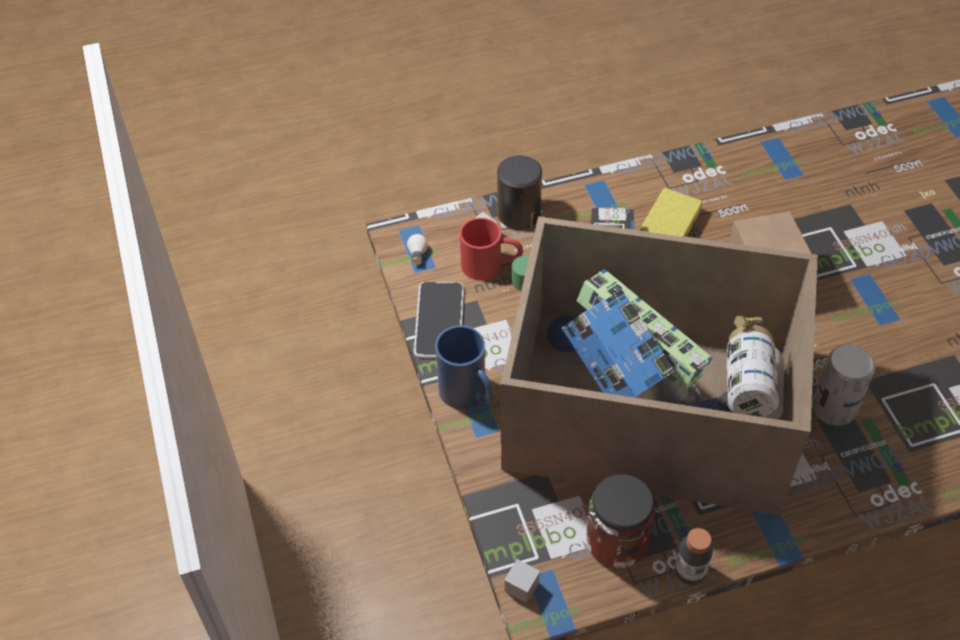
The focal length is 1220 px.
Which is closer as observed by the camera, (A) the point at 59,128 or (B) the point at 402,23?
(A) the point at 59,128

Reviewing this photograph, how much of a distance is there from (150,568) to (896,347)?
149.0cm

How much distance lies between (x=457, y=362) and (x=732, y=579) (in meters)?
0.516

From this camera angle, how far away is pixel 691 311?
1868mm

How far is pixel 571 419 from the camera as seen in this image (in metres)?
1.638

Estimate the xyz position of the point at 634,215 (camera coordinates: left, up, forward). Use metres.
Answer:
(-0.263, 0.178, 2.078)

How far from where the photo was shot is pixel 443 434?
5.959 ft

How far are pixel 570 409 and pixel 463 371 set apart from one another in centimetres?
20.9

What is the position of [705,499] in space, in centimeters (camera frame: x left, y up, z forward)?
(-32.0, -25.4, 173.2)

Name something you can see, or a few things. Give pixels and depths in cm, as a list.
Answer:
- bulb (417,247): 200.5 cm
- jar (620,520): 159.5 cm

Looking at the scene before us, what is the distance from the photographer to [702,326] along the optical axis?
1.891m

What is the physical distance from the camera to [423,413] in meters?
2.666

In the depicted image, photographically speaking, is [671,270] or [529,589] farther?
[671,270]

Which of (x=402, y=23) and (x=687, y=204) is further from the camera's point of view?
(x=402, y=23)

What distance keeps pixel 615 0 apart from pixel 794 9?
50.9cm

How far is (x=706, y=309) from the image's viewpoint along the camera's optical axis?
185.7 centimetres

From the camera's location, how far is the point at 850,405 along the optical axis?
1769 millimetres

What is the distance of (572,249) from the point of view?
1.809 m
